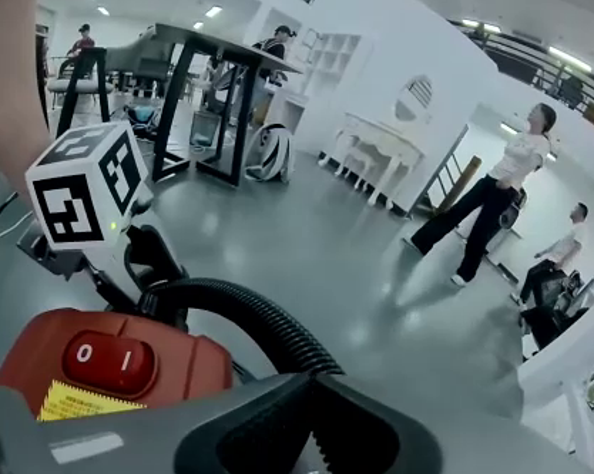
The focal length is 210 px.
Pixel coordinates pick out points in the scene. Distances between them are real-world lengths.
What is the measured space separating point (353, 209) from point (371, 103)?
1.695 m

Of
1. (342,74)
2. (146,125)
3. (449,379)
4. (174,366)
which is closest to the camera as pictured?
(174,366)

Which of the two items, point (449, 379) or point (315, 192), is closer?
point (449, 379)

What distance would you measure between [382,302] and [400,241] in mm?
981

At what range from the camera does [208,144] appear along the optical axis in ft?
5.787

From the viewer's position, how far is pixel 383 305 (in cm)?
92.8

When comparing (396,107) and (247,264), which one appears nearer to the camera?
(247,264)

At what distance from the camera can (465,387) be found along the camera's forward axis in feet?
2.095

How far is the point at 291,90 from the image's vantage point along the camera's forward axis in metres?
3.508

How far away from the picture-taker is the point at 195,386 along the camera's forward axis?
10.7 centimetres

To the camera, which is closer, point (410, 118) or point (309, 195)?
point (309, 195)

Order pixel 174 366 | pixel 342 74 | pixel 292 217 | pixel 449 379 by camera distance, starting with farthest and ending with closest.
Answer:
1. pixel 342 74
2. pixel 292 217
3. pixel 449 379
4. pixel 174 366

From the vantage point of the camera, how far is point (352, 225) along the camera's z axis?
158.3 centimetres

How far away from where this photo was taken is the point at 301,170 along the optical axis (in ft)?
7.556

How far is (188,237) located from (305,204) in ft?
2.989

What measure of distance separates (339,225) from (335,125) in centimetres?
218.4

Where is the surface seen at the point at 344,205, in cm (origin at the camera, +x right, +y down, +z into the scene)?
(40.9, -27.9, 186.7)

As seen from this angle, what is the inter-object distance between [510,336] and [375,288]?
1.477 meters

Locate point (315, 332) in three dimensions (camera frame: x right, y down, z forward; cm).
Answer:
(6.0, 31.8, 67.2)

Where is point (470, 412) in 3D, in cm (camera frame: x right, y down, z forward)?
(70.3, 69.4, 53.9)

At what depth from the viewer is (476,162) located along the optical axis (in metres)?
2.754

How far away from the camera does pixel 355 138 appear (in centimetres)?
244.4

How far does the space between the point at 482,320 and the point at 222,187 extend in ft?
6.675
